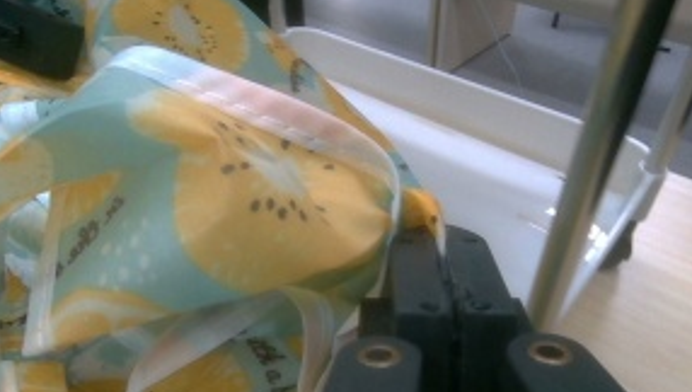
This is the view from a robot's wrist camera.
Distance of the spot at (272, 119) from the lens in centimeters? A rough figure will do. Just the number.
12
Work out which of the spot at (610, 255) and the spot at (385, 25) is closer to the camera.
spot at (610, 255)
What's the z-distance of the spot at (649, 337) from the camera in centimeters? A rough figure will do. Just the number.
29
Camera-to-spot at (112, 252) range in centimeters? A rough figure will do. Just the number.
10
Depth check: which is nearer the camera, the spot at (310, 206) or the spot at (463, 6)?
spot at (310, 206)
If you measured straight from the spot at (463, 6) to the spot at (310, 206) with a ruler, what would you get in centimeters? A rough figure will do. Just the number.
195
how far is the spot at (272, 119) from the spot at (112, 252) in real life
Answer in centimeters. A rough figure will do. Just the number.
4
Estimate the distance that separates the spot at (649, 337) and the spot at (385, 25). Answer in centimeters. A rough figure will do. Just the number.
217
